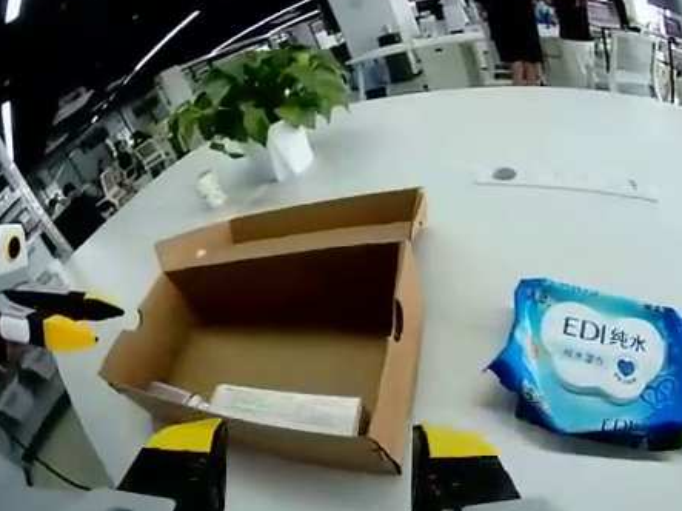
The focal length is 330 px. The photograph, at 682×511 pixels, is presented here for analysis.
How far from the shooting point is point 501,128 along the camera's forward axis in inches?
22.58

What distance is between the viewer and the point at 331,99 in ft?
1.936

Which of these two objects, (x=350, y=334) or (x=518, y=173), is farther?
(x=518, y=173)

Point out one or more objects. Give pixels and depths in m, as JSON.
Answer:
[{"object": "potted plant", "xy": [259, 108], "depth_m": 0.544}]

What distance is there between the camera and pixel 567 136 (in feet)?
1.568

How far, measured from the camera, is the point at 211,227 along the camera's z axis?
451 mm

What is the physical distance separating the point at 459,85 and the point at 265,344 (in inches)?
124.04

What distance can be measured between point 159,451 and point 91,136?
6.635m

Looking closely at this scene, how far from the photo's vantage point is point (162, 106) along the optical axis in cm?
504.4

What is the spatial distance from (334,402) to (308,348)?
0.125 metres

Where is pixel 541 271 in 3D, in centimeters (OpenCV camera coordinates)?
(20.4, 1.4, 28.6)

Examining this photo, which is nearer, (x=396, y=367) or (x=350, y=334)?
(x=396, y=367)

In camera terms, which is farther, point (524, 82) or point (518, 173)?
point (524, 82)

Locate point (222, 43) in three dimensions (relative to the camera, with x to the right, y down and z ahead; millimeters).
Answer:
(-2123, -4025, 4875)

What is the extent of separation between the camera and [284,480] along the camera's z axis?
0.210 metres

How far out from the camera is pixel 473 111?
692mm

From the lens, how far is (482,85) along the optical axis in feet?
8.916

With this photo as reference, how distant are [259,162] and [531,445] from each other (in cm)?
69.0
